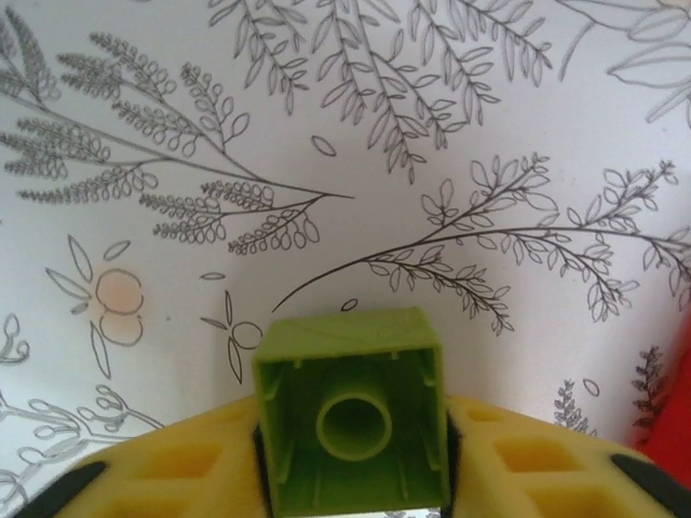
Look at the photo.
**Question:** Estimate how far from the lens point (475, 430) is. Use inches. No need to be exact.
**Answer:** 3 inches

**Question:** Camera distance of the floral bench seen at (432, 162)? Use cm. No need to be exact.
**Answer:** 9 centimeters

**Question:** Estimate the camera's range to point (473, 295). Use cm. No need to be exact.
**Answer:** 9 centimeters

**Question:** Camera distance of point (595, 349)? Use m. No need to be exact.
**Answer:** 0.09 meters

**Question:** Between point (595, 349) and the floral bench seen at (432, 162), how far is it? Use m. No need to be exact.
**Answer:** 0.06 meters

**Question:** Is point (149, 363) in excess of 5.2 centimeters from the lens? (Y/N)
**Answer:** Y

